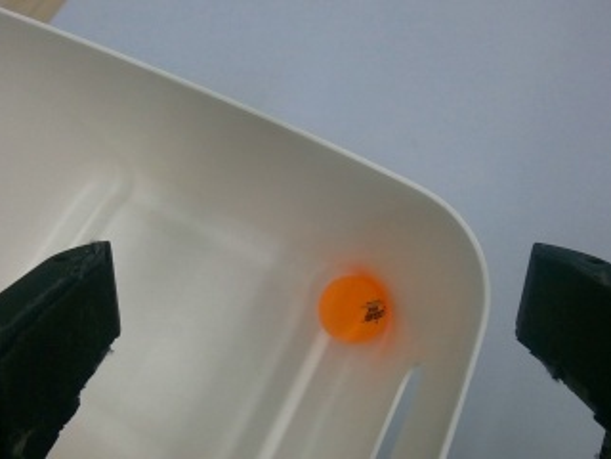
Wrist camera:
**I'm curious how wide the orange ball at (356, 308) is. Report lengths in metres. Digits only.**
0.044

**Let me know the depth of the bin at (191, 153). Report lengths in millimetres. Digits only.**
219

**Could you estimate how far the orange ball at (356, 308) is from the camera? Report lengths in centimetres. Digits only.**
26.2

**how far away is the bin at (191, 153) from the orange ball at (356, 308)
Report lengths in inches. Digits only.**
5.4

